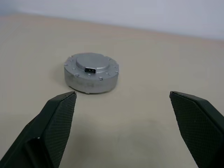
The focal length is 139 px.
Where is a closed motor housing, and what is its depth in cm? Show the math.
Pixel: (91, 72)
Opposite edges: (64, 72), (118, 72)
Apparent size = 118 - 64 = 54 px
True size ≈ 7.8 cm
Distance = focal length · true size / apparent size = 139 · 7.8 / 54 = 20.1 cm
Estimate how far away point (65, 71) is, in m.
0.194
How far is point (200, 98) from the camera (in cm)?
8.0
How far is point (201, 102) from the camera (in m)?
0.074
